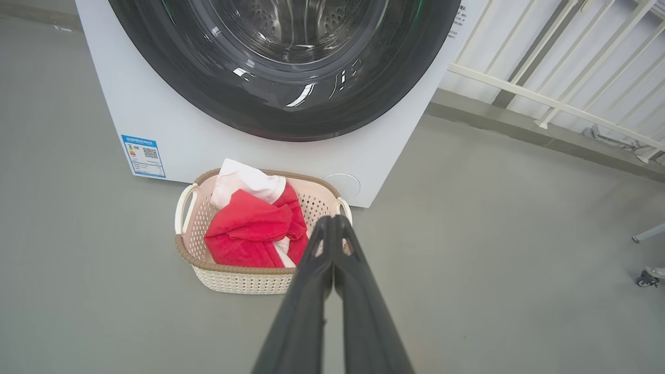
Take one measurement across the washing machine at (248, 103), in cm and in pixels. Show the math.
True span ~ 62.4 cm
Opposite edges: (107, 103), (427, 103)
Apparent span = 427 - 107 = 320 px
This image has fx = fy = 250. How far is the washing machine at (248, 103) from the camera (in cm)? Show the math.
Depth = focal length * true span / apparent span = 250 * 62.4 / 320 = 48.8 cm
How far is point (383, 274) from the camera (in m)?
0.633
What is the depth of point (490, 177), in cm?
111.8
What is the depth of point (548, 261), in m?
0.839
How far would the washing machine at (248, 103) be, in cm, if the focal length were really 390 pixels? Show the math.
Depth = focal length * true span / apparent span = 390 * 62.4 / 320 = 76.0 cm
